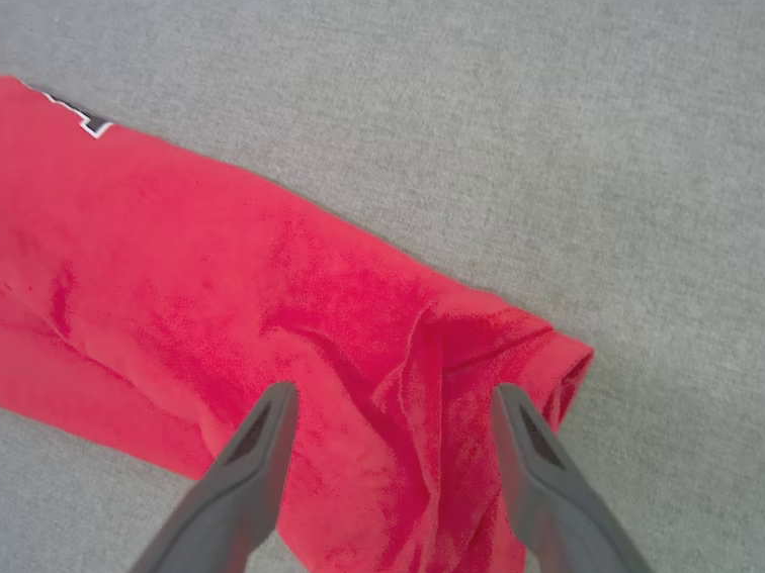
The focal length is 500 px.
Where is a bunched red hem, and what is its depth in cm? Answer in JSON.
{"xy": [450, 351], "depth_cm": 17.2}
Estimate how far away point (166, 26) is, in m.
0.254
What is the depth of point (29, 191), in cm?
21.7
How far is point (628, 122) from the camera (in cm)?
19.3
